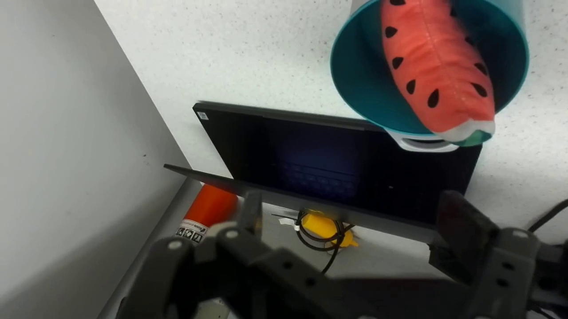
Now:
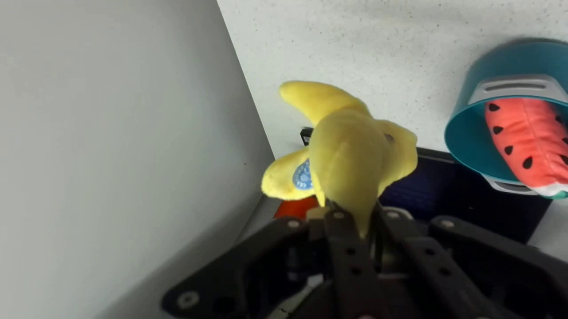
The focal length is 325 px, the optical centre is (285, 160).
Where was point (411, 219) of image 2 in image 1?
on the gripper
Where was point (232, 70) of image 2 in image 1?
[110, 34]
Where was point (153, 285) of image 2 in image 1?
[2, 314]
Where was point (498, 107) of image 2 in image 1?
[395, 30]
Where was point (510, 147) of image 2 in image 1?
[412, 82]
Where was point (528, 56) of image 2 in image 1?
out of view
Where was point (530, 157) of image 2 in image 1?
[435, 92]
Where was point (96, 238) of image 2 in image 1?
out of view
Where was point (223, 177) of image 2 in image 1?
[112, 171]
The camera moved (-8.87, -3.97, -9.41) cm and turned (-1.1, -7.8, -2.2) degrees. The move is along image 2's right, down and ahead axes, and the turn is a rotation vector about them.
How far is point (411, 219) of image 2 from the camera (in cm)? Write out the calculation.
Same point in image 1: it moves with the camera, so can't triangulate
Estimated depth ≈ 12.7 cm
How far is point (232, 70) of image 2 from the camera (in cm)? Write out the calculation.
Same point in image 1: (110, 34)
Lens distortion: small
Without the rotation = (110, 34) rotated by (1.1, 7.8, 2.2) degrees = (167, 29)
Parallax in x = 167 − 232 = -65 px
Pixels from centre = 167 − 285 = -118 px
Depth = (focal length × move right − pixels from centre × move ahead) ÷ parallax = (325 × (-8.87) − (-118) × (-9.41)) ÷ (-65) = (-2882.75 − 1110.38) ÷ (-65) = -3993.13 ÷ (-65) = 61.4 cm
